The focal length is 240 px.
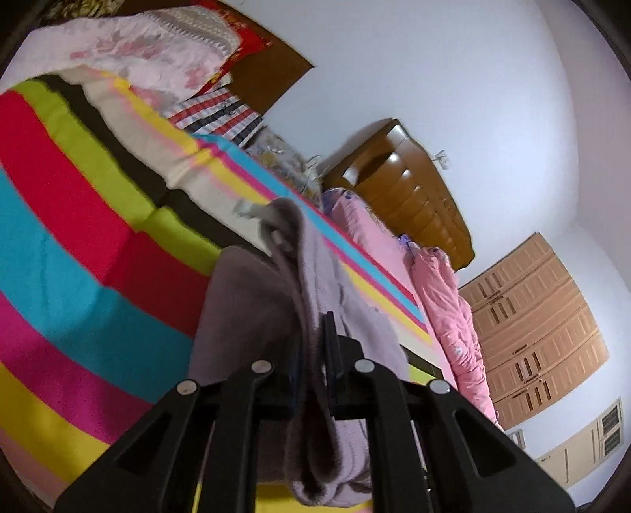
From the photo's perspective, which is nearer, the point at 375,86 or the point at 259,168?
the point at 259,168

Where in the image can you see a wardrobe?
(540, 328)

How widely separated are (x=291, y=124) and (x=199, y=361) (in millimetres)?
1576

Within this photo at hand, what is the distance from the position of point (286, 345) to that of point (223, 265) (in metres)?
0.16

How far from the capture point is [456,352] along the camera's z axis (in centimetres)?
112.6

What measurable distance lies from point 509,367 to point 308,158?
3.13m

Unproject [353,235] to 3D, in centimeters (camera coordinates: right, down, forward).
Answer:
(19.6, -12.1, 117.5)

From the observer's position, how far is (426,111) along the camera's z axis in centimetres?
136.0

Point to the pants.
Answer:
(307, 299)

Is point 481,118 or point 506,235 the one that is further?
point 506,235

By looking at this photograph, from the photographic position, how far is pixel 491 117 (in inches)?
52.36

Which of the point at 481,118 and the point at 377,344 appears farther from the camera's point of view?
the point at 481,118

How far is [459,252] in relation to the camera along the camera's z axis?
7.218ft

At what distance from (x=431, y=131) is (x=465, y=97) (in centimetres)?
43.0

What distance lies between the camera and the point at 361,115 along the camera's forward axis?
4.567ft

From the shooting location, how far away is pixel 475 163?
1.65 meters

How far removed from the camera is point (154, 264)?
181 millimetres

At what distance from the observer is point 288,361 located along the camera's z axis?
8.5 centimetres

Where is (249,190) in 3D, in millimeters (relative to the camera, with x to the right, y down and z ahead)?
(-104, -114, 379)
